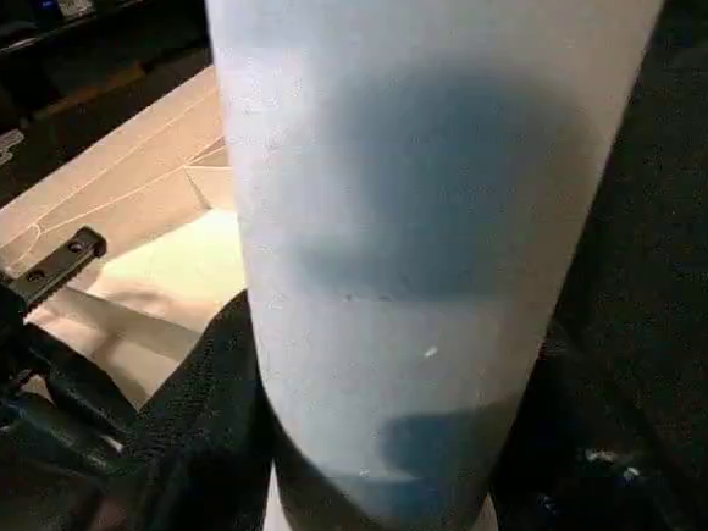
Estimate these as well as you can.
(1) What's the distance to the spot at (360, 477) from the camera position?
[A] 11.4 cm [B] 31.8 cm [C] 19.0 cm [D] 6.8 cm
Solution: [D]
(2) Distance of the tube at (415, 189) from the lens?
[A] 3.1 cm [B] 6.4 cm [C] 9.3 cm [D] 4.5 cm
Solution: [D]
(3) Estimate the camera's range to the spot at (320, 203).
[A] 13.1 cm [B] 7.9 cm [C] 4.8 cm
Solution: [C]
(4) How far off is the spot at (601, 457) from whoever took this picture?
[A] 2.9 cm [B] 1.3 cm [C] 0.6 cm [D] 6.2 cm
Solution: [D]
